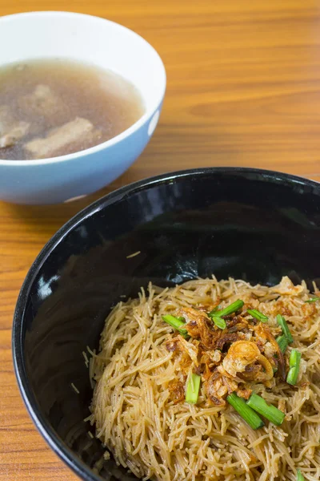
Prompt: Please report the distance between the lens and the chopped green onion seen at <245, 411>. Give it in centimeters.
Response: 37.3 cm

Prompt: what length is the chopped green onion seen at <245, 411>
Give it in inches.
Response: 0.9 in

